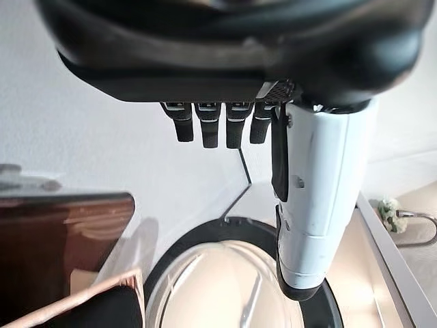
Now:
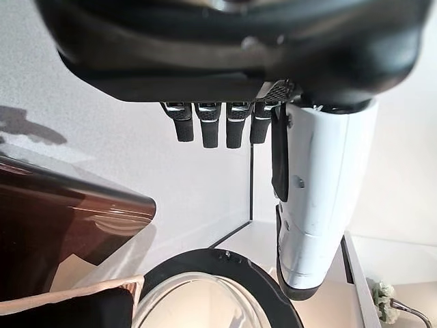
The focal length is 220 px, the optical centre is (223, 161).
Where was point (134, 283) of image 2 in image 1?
[133, 276]
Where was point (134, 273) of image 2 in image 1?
[150, 267]
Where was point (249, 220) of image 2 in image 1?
[248, 184]
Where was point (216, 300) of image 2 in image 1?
[226, 265]
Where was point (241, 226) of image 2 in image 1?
[241, 193]
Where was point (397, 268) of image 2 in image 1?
[395, 181]
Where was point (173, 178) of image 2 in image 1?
[157, 167]
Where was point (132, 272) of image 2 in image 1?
[149, 267]
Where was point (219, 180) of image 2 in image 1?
[206, 155]
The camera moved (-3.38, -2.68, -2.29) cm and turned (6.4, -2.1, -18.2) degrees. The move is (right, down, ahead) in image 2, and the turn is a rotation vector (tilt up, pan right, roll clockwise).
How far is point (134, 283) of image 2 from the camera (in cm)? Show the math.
In image 1: (133, 276)
Lens distortion: small
With the camera's turn undone = (133, 276) rotated by (-6.4, 2.1, 18.2) degrees = (101, 271)
Parallax in x = 101 - 134 = -33 px
Pixels from centre = 101 - 223 = -122 px
Depth = (focal length · move right - pixels from centre · move ahead) / parallax = (220 · (-3.38) - (-122) · (-2.29)) / (-33) = (-743.6 - 279.38) / (-33) = -1022.98 / (-33) = 31.0 cm
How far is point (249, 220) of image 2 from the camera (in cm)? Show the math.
In image 1: (248, 184)
Lens distortion: small
With the camera's turn undone = (248, 184) rotated by (-6.4, 2.1, 18.2) degrees = (244, 217)
Parallax in x = 244 - 249 = -5 px, too small to triangulate
Depth by eye ≈ 168.0 cm
